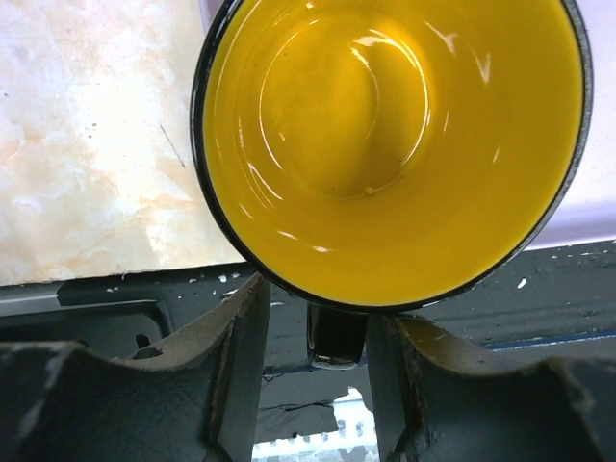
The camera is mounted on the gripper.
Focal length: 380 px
Which of the spot at pixel [299, 299] or the spot at pixel [485, 402] is the shorter distance from the camera?
the spot at pixel [485, 402]
Which one is closer up, the spot at pixel [284, 76] or the spot at pixel [139, 139]?
the spot at pixel [284, 76]
how far is the spot at pixel [13, 188] from the spot at pixel [284, 76] in real life
about 13.1 cm
Estimate the camera's range to the spot at pixel [13, 188].
about 16.4 cm
Which has more distance from the camera: the spot at pixel [356, 303] or the spot at pixel [20, 204]?
the spot at pixel [20, 204]
